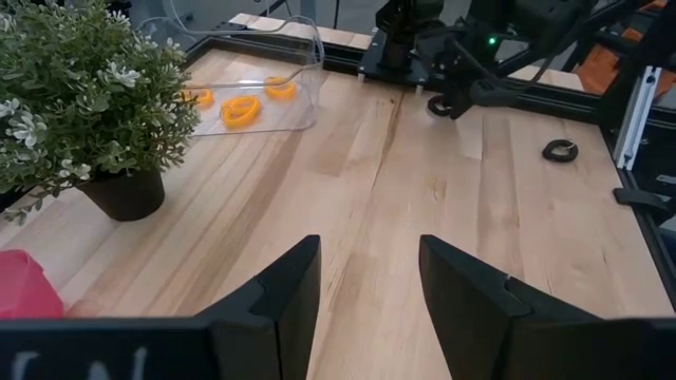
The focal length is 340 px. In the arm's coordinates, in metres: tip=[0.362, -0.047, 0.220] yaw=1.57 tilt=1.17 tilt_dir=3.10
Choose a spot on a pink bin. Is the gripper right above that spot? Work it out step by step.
Pink bin: at (29, 299)
Going straight down, the gripper lands: below the image
Offset right in the image ≈ -0.235 m
Offset up in the image ≈ 0.067 m
Image right, in the arm's axes = (cos(yaw), sin(yaw)) = (cos(1.57), sin(1.57)) = (0.001, 1.000)
Image up, in the arm's axes = (-sin(yaw), cos(yaw)) = (-1.000, 0.001)
Move = offset right · image right + offset up · image up = -0.235 · (0.001, 1.000) + 0.067 · (-1.000, 0.001) = (-0.067, -0.235) m
New position = tip + move = (0.362, -0.047) + (-0.067, -0.235) = (0.295, -0.282) m
Length of the move = √((-0.067)² + (-0.235)²) = 0.244 m
Lined up (within 0.02 m)? 0.244 ≥ 0.02, so no
